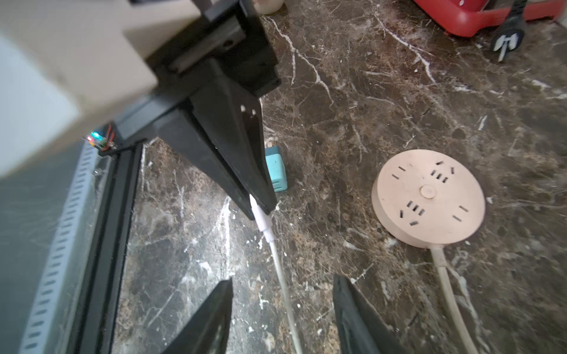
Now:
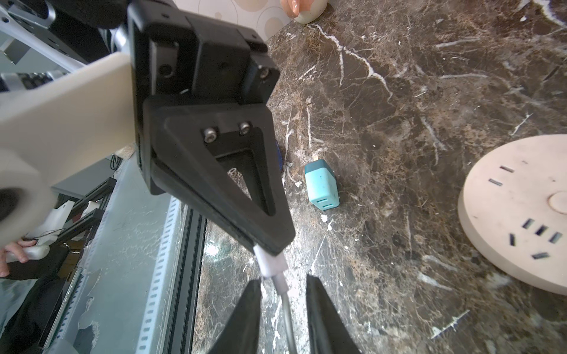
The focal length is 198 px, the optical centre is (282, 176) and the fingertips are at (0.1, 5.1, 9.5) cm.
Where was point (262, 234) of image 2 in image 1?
[265, 197]
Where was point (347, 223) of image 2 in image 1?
[292, 204]
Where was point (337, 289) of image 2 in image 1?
[282, 259]
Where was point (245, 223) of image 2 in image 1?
[257, 187]
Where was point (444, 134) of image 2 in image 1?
[366, 140]
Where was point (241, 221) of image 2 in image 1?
[254, 184]
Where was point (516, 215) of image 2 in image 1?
[404, 198]
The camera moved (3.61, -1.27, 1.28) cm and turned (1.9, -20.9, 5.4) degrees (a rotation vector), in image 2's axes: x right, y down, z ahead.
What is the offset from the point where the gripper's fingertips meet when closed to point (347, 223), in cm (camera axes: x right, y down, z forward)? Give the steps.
Same point in image 1: (292, 204)
Lens distortion: small
Corrected for the turn = (292, 204) rotated by (-1.9, 20.9, -5.4) degrees = (373, 209)
Shift in x = 373 - 347 = 26 px
Pixels from centre = 373 - 282 = 91 px
Depth = (focal length * move right - pixels from centre * move ahead) / shift = (198 * 3.61 - 91 * 1.28) / 26 = (714.78 - 116.48) / 26 = 598.3 / 26 = 23.0 cm
Right of the camera ≈ 7.5 cm
Down from the camera ≈ 5.1 cm
From the fingertips = (right, down, depth) - fingertips = (7.5, 5.1, 23.0) - (0.1, 5.1, 9.5) = (7.4, 0.0, 13.5) cm
Between the fingers? no
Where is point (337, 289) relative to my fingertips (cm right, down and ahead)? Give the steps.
Same point in image 1: (282, 259)
Lens distortion: small
Corrected for the turn = (282, 259) rotated by (-1.9, 20.9, -5.4) degrees = (367, 270)
Shift in x = 367 - 337 = 30 px
Pixels from centre = 367 - 282 = 85 px
Depth = (focal length * move right - pixels from centre * move ahead) / shift = (198 * 3.61 - 85 * 1.28) / 30 = (714.78 - 108.8) / 30 = 605.98 / 30 = 20.2 cm
Right of the camera ≈ 5.5 cm
Down from the camera ≈ 10.8 cm
From the fingertips = (right, down, depth) - fingertips = (5.5, 10.8, 20.2) - (0.1, 5.1, 9.5) = (5.4, 5.7, 10.7) cm
Between the fingers? no
